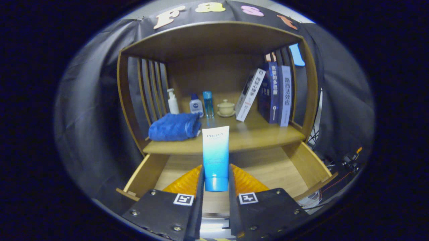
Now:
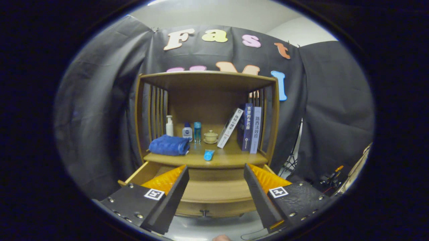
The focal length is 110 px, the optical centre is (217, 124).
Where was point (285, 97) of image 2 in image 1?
[303, 63]
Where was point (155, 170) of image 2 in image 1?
[161, 164]
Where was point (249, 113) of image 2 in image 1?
[275, 74]
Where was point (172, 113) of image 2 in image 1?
[173, 86]
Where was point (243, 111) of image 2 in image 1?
[266, 72]
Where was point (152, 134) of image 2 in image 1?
[151, 116]
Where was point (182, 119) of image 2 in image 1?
[188, 92]
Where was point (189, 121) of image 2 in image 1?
[196, 92]
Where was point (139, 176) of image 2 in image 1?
[142, 173]
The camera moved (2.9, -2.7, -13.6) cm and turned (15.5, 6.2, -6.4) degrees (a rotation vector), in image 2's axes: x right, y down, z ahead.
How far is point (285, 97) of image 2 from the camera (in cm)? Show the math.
Same point in image 1: (303, 63)
Lens distortion: too large to triangulate
Depth by eye ≈ 79.2 cm
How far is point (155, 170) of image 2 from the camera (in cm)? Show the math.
Same point in image 1: (161, 164)
Lens distortion: too large to triangulate
Depth by eye ≈ 41.3 cm
